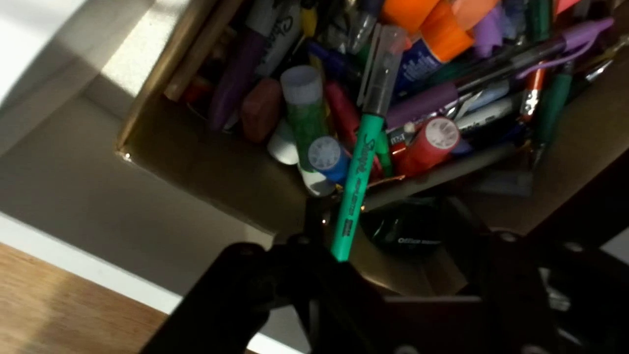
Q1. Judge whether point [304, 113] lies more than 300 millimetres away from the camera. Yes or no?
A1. no

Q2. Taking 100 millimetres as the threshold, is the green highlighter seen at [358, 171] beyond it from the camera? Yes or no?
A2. yes

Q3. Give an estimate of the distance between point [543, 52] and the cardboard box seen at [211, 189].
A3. 172 millimetres

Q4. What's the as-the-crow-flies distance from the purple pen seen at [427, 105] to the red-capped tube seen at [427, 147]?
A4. 21 millimetres

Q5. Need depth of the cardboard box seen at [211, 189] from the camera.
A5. 156 millimetres

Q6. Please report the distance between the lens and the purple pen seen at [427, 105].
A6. 180 millimetres

